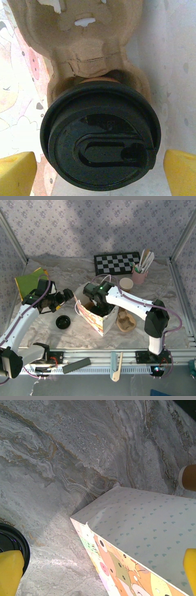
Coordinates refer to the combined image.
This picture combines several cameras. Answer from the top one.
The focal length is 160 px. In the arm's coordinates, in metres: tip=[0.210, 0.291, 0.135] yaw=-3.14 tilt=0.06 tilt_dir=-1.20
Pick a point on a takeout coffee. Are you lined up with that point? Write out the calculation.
Takeout coffee: at (100, 136)
Where the gripper would land: (100, 147)
Gap right in the picture ≈ 0.000 m
Gap up in the picture ≈ 0.008 m
Picture right, in the arm's axes = (cos(yaw), sin(yaw)) = (cos(-3.14), sin(-3.14)) = (-1.000, -0.002)
Picture up, in the arm's axes = (-sin(yaw), cos(yaw)) = (0.002, -1.000)
Move = gap right * picture right + gap up * picture up = 0.000 * (-1.000, -0.002) + 0.008 * (0.002, -1.000) = (0.000, -0.008) m
New position = tip + move = (0.210, 0.291) + (0.000, -0.008) = (0.210, 0.283) m
Length of the move = sqrt(0.000^2 + (-0.008)^2) = 0.008 m
Lined up (within 0.02 m)? 0.008 < 0.02, so yes
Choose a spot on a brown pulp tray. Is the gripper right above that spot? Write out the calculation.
Brown pulp tray: at (85, 40)
Where the gripper would land: (100, 147)
Gap right in the picture ≈ -0.012 m
Gap up in the picture ≈ 0.063 m
Picture right, in the arm's axes = (cos(yaw), sin(yaw)) = (cos(-3.14), sin(-3.14)) = (-1.000, -0.002)
Picture up, in the arm's axes = (-sin(yaw), cos(yaw)) = (0.002, -1.000)
Move = gap right * picture right + gap up * picture up = -0.012 * (-1.000, -0.002) + 0.063 * (0.002, -1.000) = (0.012, -0.063) m
New position = tip + move = (0.210, 0.291) + (0.012, -0.063) = (0.222, 0.228) m
Length of the move = sqrt(0.012^2 + (-0.063)^2) = 0.064 m
Lined up (within 0.02 m)? 0.064 >= 0.02, so no
